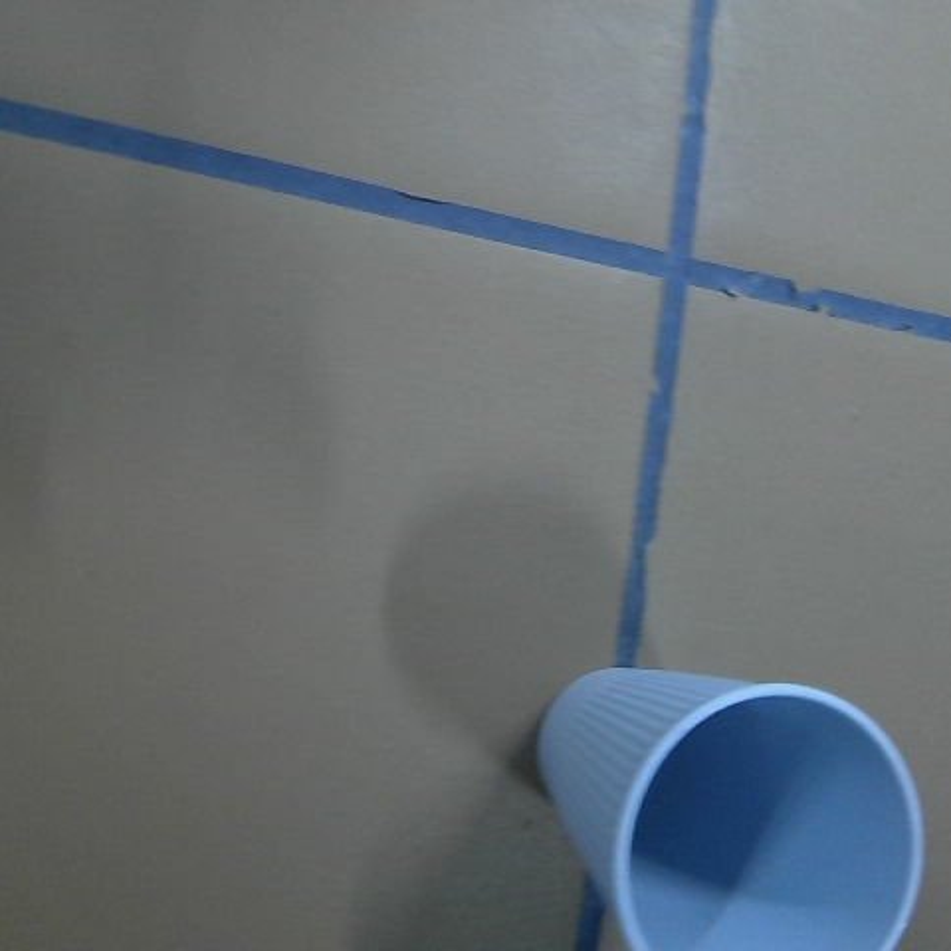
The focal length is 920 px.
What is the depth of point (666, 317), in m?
0.336
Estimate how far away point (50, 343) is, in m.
0.286
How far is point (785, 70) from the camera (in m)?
0.351
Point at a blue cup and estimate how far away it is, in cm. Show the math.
Location: (591, 781)
Edges: (555, 809), (920, 809)
Size in pixels = 920 - 555 = 365 px
Physical size ≈ 10.0 cm
Distance = focal length × physical size / size in pixels = 920 × 10.0 / 365 = 25.2 cm
